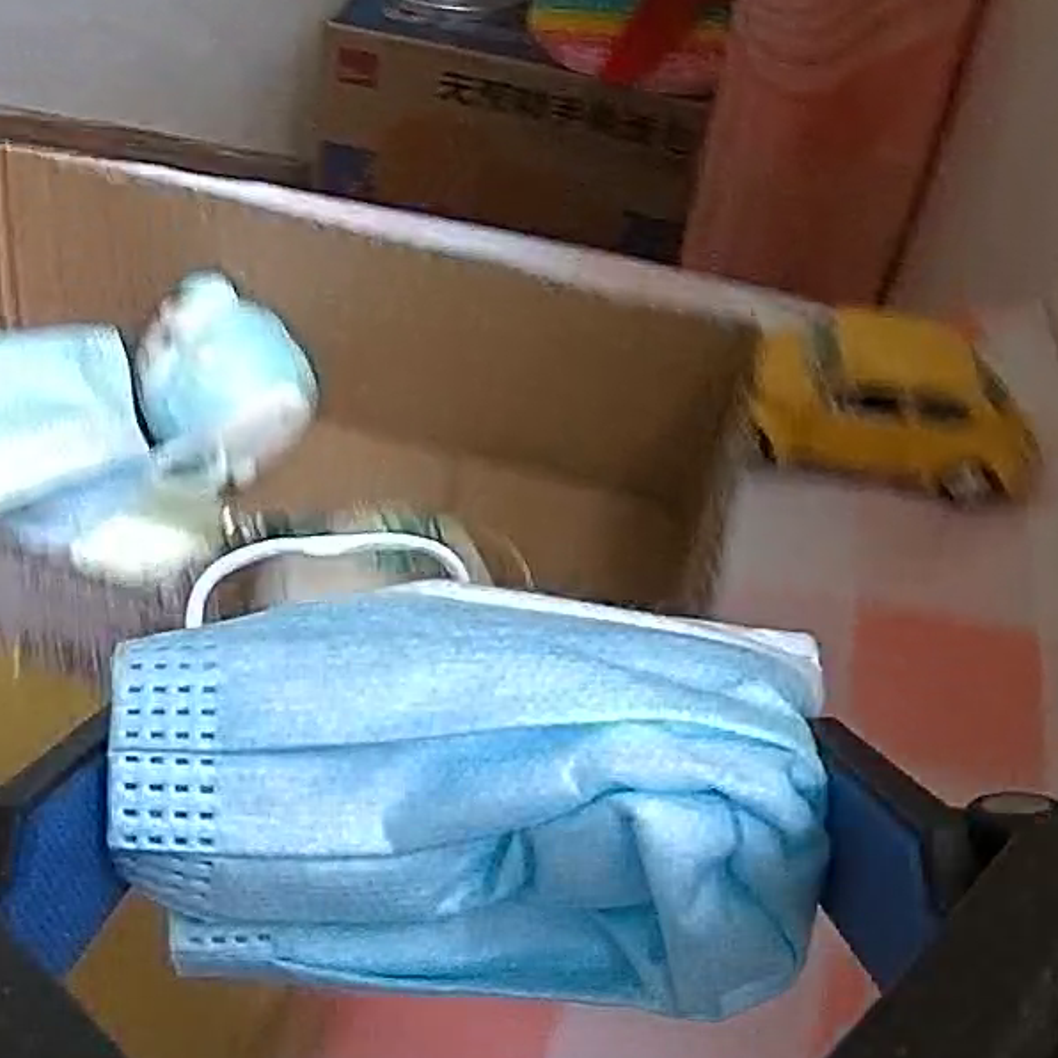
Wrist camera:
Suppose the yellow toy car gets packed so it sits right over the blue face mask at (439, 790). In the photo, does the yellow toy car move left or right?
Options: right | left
left
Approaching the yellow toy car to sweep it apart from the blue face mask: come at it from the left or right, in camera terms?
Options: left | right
left
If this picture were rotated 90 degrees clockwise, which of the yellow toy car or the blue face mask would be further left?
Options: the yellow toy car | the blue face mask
the blue face mask
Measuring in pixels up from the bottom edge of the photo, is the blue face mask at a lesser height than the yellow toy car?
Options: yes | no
yes
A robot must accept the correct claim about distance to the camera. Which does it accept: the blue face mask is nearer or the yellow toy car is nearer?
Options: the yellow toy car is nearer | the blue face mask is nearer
the blue face mask is nearer
